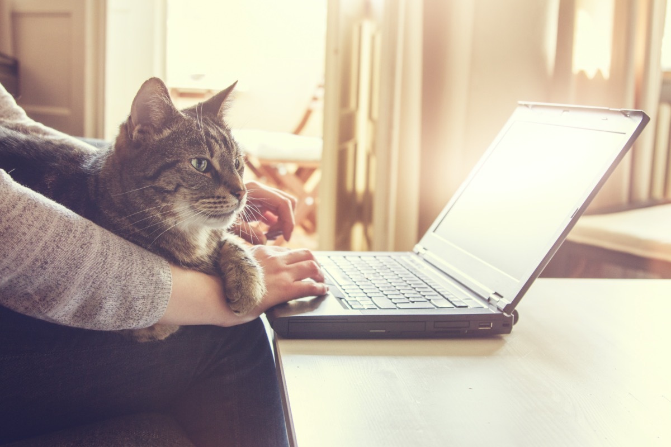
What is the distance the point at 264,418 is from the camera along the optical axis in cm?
74

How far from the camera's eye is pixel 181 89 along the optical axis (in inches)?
147

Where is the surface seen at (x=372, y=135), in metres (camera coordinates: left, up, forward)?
(-0.14, 0.33, 2.11)

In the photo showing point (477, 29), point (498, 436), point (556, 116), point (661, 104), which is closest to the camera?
point (498, 436)

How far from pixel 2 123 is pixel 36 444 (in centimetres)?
61

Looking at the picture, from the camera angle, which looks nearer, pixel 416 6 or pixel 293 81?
pixel 416 6

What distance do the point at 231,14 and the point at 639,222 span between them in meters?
2.95

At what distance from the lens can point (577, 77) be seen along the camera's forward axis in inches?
79.4

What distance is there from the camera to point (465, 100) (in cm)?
187

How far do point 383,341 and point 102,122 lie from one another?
212 cm

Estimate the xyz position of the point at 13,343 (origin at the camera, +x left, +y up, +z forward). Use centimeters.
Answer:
(39, -15, 68)

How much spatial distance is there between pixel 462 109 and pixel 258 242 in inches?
42.6

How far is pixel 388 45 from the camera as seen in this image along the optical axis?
1.87 metres

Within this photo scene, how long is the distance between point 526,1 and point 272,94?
220cm

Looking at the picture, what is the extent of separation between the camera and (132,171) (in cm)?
82

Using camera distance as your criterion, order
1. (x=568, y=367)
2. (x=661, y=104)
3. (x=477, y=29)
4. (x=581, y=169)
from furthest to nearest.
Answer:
(x=661, y=104), (x=477, y=29), (x=581, y=169), (x=568, y=367)

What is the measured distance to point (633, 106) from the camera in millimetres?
2104

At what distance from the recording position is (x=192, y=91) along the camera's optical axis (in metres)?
3.84

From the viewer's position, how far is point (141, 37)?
2.44 meters

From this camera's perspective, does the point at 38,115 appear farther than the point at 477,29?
Yes

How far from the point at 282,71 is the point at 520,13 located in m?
2.22

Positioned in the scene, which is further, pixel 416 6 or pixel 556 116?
pixel 416 6

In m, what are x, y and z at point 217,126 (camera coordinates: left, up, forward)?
(0.20, 0.16, 0.94)
